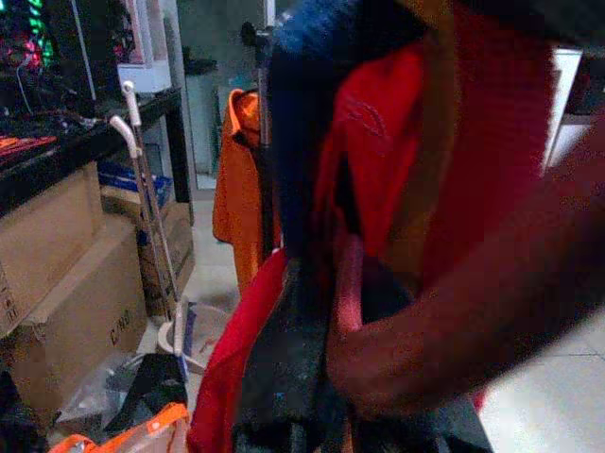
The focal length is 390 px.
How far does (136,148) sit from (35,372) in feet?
1.735

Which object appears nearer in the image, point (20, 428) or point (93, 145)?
point (20, 428)

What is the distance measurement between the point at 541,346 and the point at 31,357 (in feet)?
3.066

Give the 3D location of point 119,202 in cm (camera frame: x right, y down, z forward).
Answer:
(-53.4, -7.5, 110.6)

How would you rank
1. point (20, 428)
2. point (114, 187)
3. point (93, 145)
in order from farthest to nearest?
point (114, 187), point (93, 145), point (20, 428)

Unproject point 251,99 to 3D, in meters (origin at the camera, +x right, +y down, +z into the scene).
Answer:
(-0.097, -0.238, 0.707)

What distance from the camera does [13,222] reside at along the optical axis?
2.347 feet

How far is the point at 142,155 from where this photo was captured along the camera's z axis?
37.51 inches

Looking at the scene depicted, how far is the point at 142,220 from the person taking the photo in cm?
110.0

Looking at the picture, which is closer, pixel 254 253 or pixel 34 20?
pixel 254 253

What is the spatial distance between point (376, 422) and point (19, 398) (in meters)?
0.901

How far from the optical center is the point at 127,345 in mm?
1065

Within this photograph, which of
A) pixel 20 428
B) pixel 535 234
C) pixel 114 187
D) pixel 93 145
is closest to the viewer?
pixel 535 234

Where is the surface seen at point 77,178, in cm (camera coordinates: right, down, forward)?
(-54.7, -12.0, 92.2)

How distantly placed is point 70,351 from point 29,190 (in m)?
0.351

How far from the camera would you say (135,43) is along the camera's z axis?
1359 millimetres

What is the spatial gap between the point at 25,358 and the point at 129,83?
628 mm

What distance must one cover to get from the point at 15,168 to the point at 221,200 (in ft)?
1.232

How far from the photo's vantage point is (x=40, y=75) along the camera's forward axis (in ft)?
3.053

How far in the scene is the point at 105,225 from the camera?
1.060m

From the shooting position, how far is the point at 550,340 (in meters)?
0.044

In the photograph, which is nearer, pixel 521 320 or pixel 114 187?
pixel 521 320

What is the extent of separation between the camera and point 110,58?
3.428 ft
